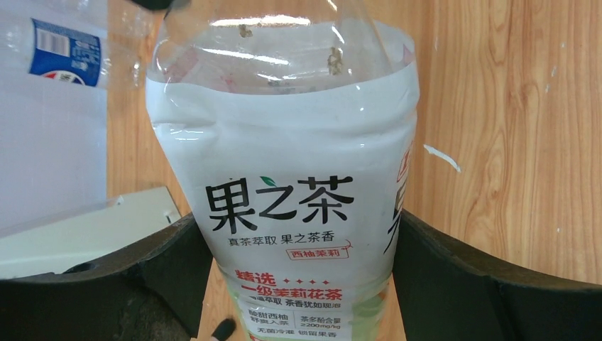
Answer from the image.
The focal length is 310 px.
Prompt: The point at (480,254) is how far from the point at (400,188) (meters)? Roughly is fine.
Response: 0.03

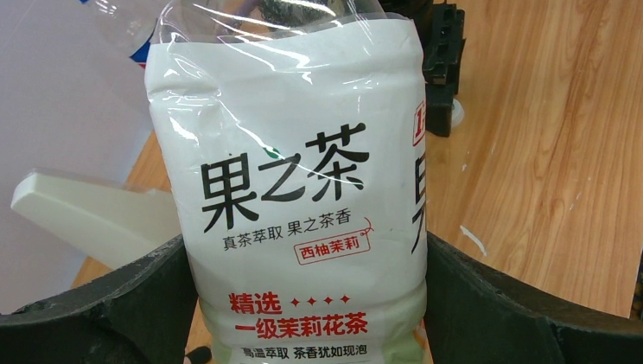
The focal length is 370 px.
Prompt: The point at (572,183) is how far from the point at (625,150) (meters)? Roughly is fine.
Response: 0.04

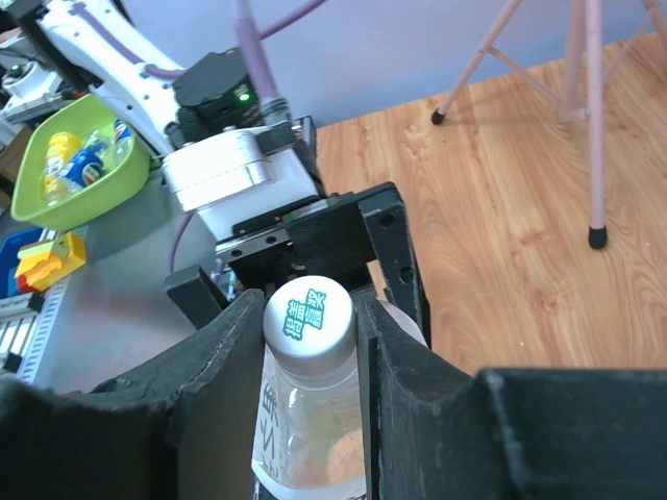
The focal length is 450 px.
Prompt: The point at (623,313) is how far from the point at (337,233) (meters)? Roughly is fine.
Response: 0.39

